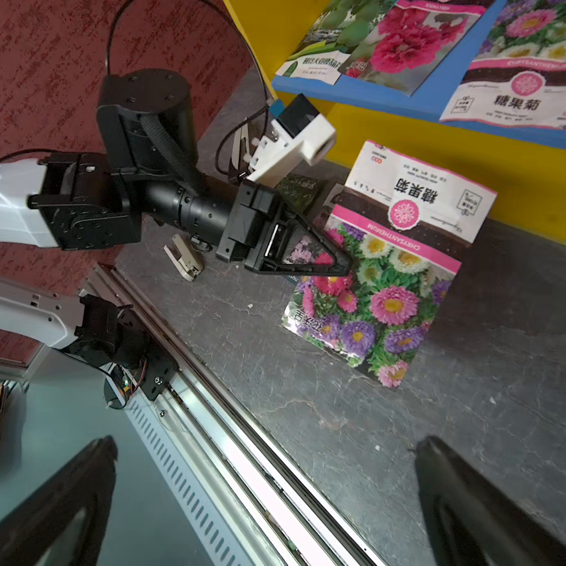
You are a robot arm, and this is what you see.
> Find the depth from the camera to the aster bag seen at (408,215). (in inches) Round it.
11 in
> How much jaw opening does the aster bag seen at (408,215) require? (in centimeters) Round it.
11 cm
